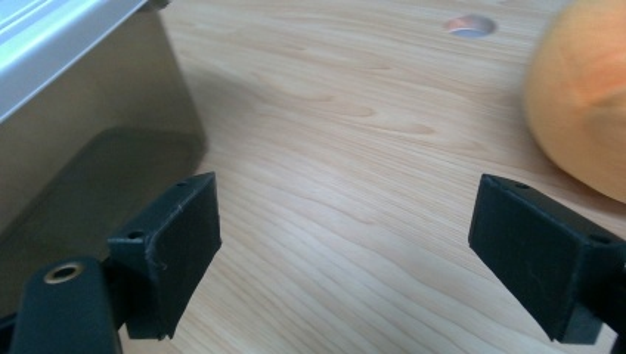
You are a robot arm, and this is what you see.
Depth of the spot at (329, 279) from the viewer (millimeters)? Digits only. 183
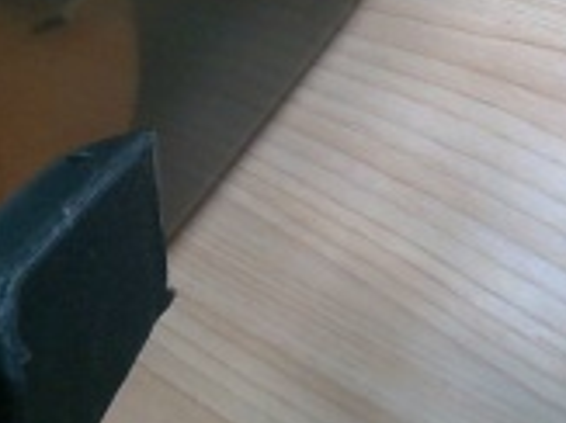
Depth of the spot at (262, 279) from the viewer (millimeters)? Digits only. 171
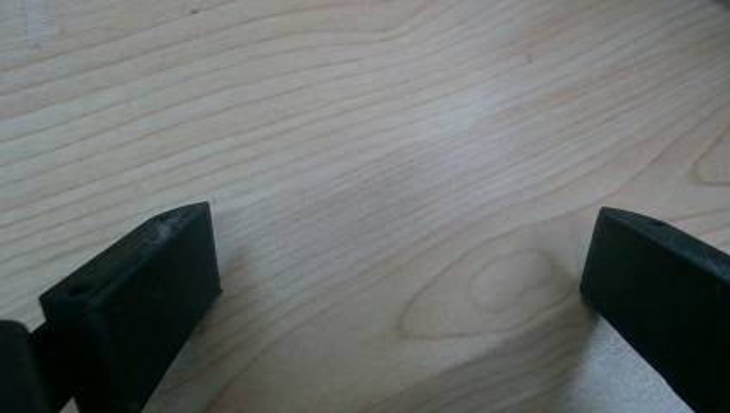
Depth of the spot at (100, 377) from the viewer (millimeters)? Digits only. 54
